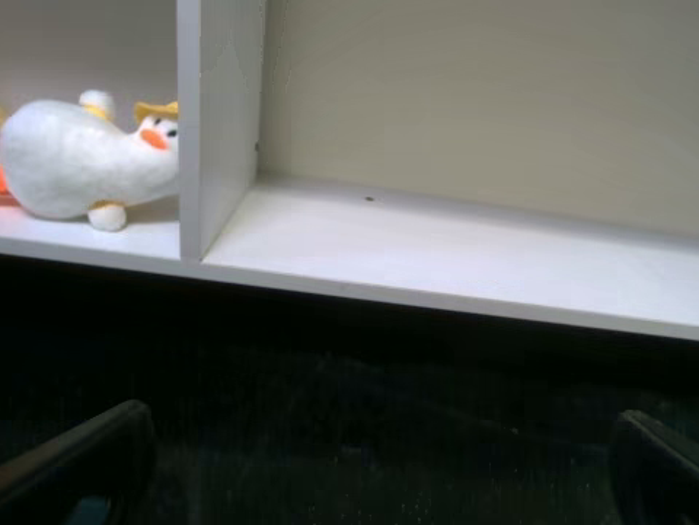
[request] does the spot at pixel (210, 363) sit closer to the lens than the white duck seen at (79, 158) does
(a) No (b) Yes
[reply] a
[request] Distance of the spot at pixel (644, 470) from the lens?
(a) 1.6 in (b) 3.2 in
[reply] b
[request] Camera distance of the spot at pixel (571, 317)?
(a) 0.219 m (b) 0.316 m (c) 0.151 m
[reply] b
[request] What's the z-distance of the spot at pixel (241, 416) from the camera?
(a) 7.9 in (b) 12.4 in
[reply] b
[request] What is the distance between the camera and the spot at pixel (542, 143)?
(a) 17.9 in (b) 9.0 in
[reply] a
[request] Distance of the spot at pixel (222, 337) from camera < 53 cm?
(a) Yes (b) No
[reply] a
